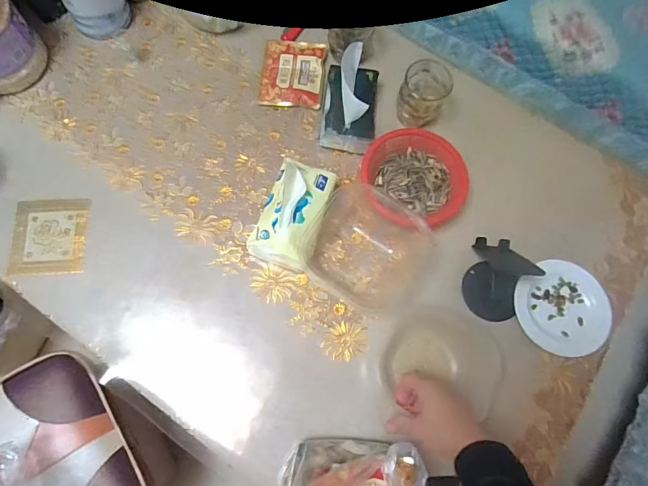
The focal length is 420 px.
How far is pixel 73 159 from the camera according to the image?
68.5 centimetres

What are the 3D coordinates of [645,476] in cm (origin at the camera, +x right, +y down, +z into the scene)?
(64.6, 47.2, 87.7)

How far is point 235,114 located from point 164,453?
0.809 meters

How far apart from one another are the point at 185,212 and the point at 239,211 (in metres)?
0.089

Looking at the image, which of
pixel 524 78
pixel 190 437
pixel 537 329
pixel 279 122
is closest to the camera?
pixel 190 437

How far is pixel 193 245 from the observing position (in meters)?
0.661

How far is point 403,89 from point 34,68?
0.646 metres

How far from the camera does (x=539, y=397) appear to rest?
63.9cm

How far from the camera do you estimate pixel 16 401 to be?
0.701 metres

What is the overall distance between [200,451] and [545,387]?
0.519 metres

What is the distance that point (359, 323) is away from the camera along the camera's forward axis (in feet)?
2.104

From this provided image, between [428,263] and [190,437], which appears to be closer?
[190,437]

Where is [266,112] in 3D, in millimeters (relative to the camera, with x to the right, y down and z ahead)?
(-105, -234, 744)

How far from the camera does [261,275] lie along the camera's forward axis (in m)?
0.655

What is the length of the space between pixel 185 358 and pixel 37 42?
0.608 meters

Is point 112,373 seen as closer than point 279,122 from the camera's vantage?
Yes

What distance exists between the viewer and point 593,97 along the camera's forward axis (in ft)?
3.454

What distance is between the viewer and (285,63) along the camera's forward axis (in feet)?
2.511

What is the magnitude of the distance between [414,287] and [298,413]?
25.6 centimetres

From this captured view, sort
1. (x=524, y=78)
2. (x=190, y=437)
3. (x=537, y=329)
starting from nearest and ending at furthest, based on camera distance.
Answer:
1. (x=190, y=437)
2. (x=537, y=329)
3. (x=524, y=78)

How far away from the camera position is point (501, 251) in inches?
26.86

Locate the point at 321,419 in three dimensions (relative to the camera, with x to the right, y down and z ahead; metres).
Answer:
(-0.005, 0.256, 0.604)

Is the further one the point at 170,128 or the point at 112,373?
the point at 170,128
